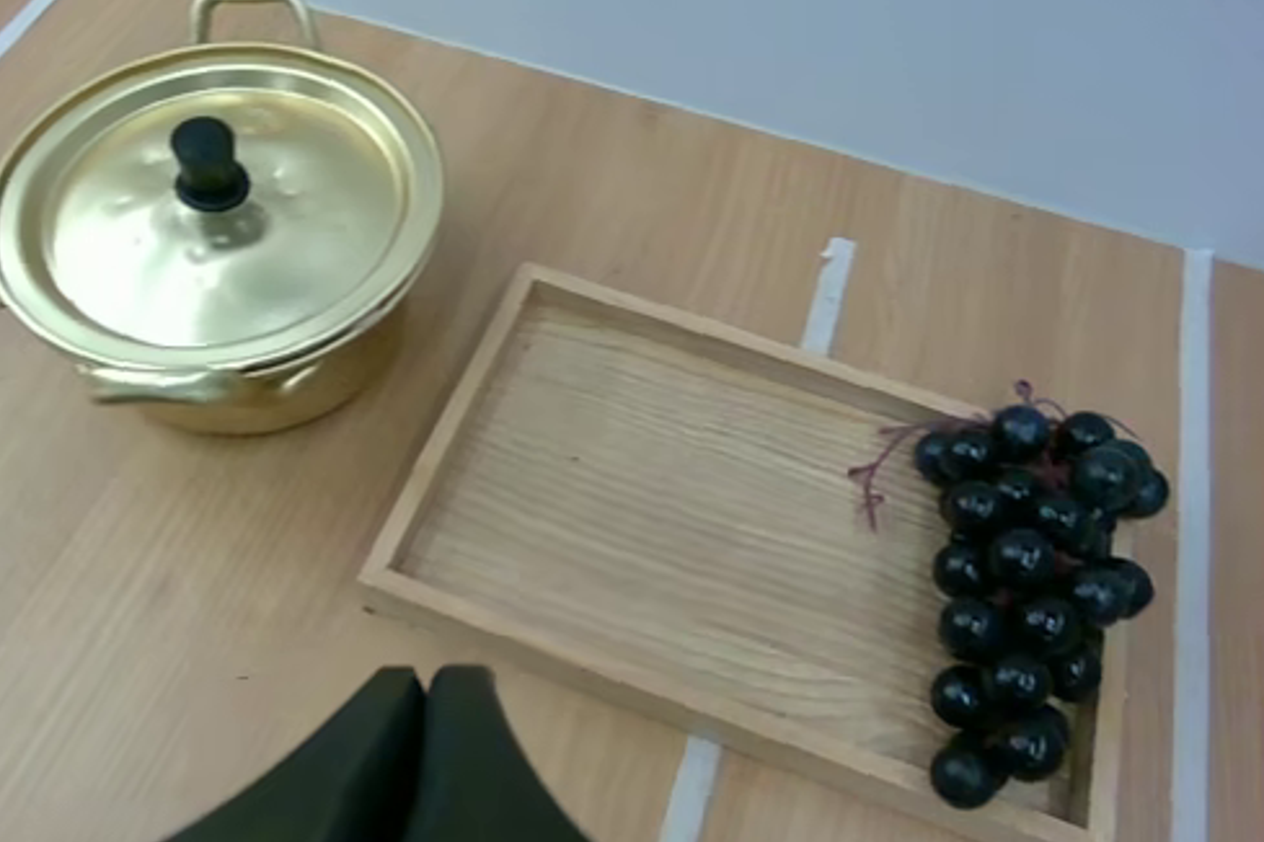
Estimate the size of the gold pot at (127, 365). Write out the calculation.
Real size: about 16.7 cm
Edges: (85, 82), (376, 373)
Size in the image = sqrt((376 - 85)^2 + (373 - 82)^2) = 412 px
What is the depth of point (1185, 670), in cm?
37.0
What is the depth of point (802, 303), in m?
0.455
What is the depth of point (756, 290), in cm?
45.8
